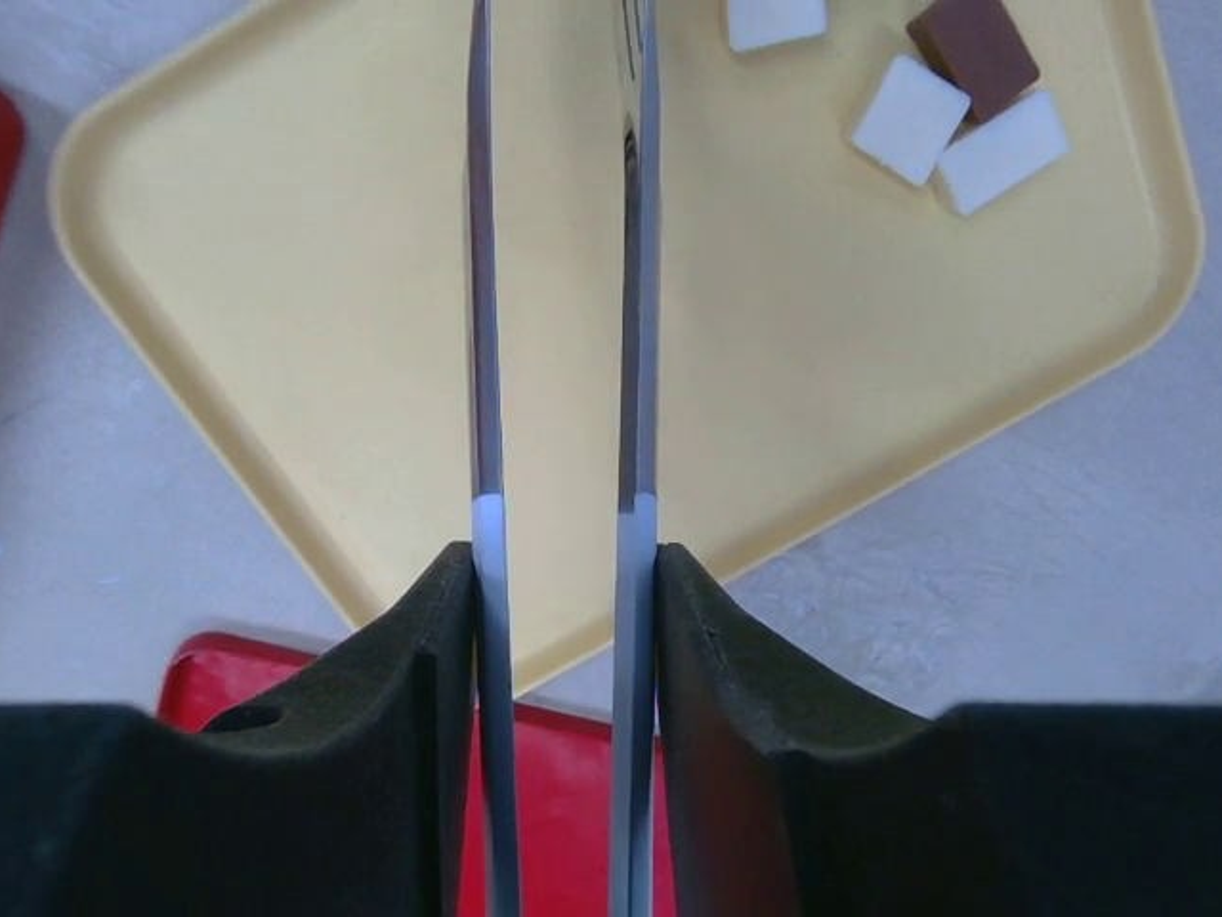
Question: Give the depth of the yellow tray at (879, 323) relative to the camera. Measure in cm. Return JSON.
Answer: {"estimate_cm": 27.3}

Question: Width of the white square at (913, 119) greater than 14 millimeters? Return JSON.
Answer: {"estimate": true}

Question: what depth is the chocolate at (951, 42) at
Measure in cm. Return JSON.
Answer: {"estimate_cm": 23.1}

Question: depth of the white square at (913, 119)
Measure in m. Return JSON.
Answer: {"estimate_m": 0.236}

